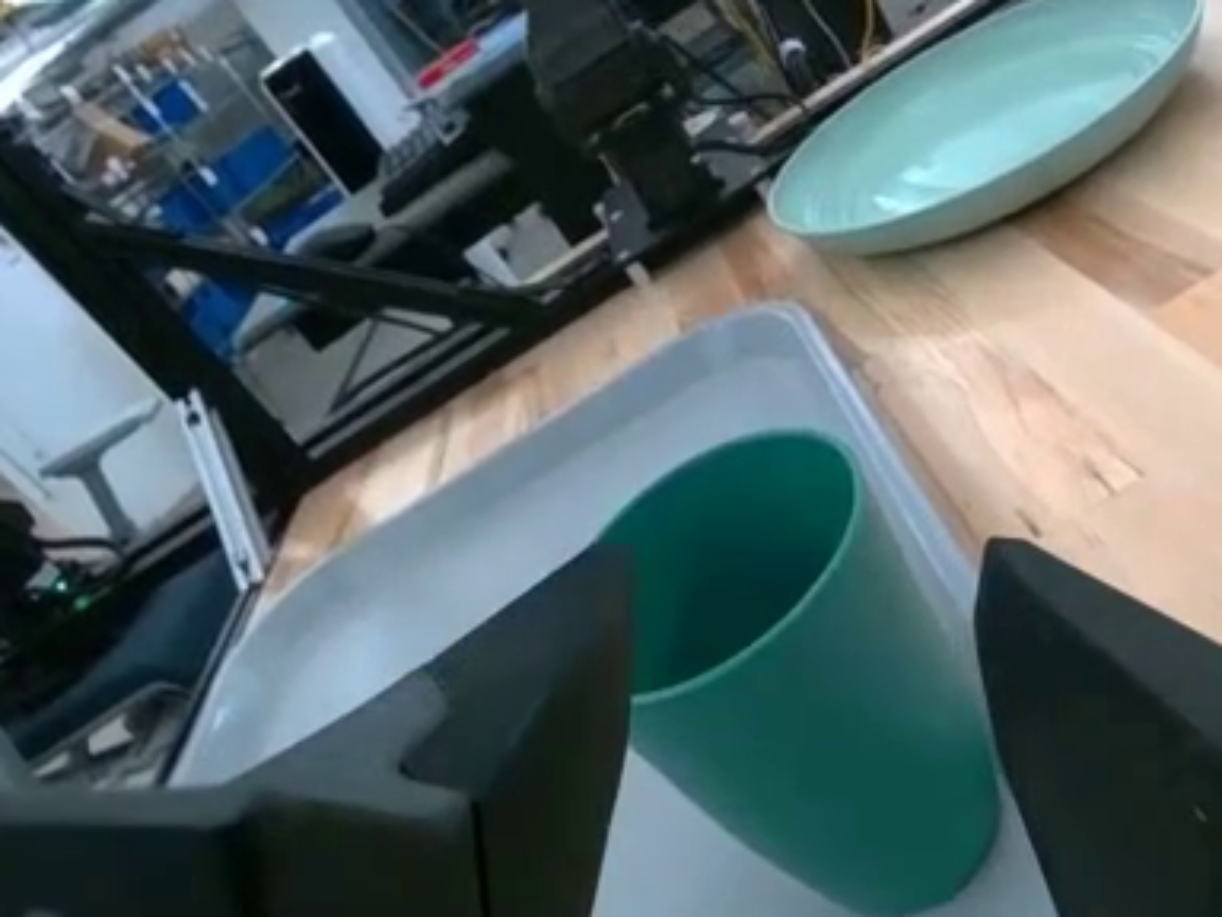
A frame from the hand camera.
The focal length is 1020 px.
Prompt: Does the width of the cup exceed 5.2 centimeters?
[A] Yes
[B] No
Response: A

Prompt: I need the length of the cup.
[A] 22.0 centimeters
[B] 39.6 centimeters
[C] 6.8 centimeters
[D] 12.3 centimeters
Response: D

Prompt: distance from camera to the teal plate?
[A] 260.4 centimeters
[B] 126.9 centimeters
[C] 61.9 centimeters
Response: C

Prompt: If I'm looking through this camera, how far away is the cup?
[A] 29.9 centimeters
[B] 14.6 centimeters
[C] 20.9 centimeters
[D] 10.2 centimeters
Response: C

